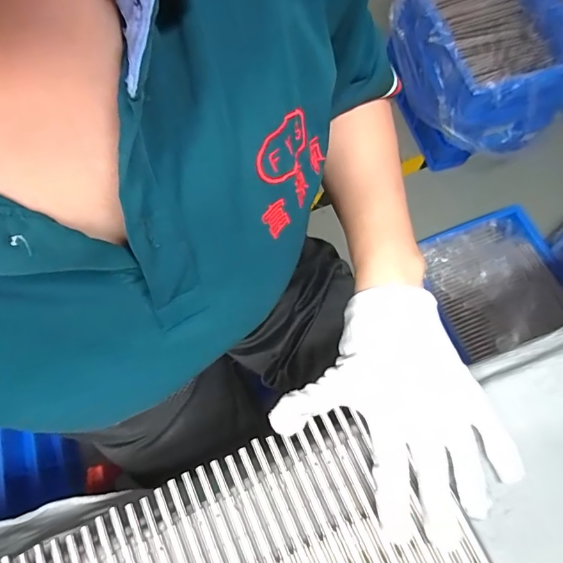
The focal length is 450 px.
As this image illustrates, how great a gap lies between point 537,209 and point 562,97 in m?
0.338

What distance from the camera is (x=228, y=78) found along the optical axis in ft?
0.638

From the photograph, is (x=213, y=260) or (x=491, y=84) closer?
(x=213, y=260)

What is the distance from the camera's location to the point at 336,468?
1.004 feet

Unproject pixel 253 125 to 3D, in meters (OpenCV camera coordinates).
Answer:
(-0.014, -0.076, 0.216)

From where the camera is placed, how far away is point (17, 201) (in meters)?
0.171

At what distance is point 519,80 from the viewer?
37.26 inches

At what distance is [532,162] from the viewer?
1.279 metres

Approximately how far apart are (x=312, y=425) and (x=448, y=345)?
0.362ft

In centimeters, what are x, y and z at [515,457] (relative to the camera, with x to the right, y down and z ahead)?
(15.3, 11.5, 30.5)

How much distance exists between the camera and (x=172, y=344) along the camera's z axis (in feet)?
0.796

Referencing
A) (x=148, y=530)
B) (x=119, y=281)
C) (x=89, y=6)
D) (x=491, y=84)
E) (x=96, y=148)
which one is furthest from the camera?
(x=491, y=84)

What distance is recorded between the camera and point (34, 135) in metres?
0.163

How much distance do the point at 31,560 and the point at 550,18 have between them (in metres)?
1.317

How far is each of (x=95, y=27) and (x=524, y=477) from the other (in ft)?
1.138

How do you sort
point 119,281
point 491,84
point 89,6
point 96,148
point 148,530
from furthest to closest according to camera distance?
point 491,84 > point 148,530 > point 119,281 > point 96,148 > point 89,6

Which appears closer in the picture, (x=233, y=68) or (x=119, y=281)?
(x=233, y=68)

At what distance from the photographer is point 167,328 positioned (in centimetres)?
23.6

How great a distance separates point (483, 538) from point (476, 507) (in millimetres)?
19

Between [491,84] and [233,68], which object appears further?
[491,84]

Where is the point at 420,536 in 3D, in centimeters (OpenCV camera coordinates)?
(8.6, 15.9, 29.2)

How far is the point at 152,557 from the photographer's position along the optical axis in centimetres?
28.7

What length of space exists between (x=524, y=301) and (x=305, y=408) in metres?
0.868
